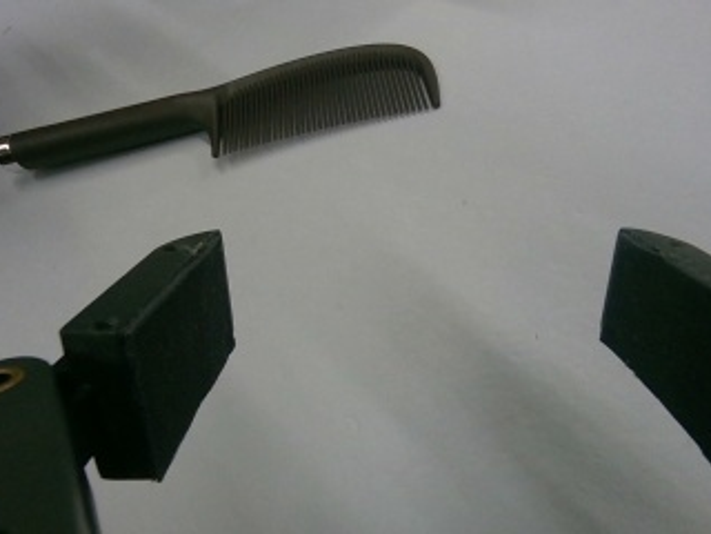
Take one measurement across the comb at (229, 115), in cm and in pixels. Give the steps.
Physical size ≈ 20.9 cm
Edges: (20, 166), (435, 67)
Size in the image = √((435 - 20)² + (166 - 67)²) = 427 px
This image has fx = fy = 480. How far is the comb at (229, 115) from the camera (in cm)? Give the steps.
Distance from the camera = focal length × physical size / size in the image = 480 × 20.9 / 427 = 23.5 cm
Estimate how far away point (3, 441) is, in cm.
5.5
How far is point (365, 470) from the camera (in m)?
0.138
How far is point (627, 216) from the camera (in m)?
0.163
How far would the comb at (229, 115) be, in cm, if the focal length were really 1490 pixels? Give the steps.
Distance from the camera = focal length × physical size / size in the image = 1490 × 20.9 / 427 = 72.9 cm
